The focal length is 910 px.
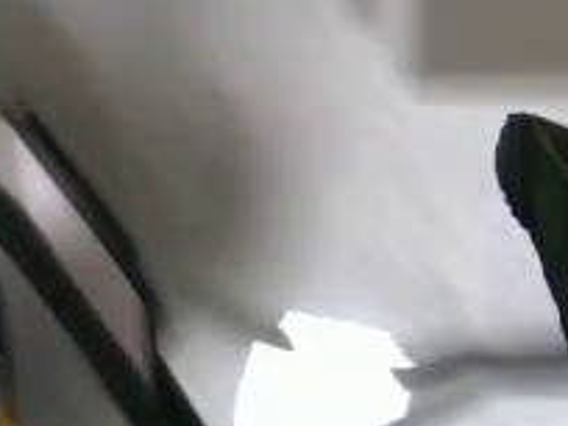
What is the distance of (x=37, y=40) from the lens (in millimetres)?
766

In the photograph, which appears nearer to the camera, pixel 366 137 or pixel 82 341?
pixel 82 341

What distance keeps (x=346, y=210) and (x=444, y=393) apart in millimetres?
176

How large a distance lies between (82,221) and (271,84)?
0.29 metres

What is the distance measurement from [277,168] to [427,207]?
5.05 inches

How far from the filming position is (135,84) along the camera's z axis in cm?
77.7

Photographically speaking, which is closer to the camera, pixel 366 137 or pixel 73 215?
pixel 73 215

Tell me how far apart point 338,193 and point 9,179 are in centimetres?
34.2

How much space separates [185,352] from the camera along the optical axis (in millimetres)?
810

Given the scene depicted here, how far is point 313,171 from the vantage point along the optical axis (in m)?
0.80

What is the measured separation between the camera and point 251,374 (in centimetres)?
81.7

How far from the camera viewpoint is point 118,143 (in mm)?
783

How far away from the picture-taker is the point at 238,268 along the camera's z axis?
80.3 cm

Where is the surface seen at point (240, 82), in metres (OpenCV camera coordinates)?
(-0.039, -0.112, 0.783)

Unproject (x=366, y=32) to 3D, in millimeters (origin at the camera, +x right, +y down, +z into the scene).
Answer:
(65, -152, 785)

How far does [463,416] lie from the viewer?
82.9cm

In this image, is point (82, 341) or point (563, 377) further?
point (563, 377)

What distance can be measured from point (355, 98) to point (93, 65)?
0.22 m

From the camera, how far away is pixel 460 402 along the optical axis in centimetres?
82.7

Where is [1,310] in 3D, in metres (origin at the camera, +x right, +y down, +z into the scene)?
(-0.173, 0.060, 0.542)
